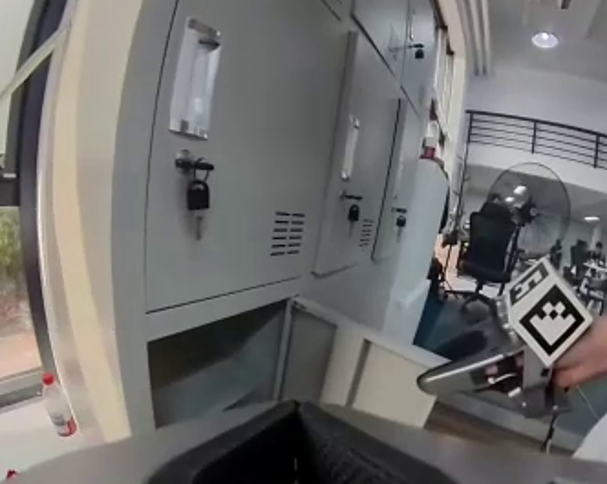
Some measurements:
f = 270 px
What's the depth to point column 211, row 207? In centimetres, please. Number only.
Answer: 27.2
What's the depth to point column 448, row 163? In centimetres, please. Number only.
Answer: 472.9
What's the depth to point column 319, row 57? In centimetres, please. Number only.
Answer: 36.0
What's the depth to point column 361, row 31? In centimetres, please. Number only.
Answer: 43.9
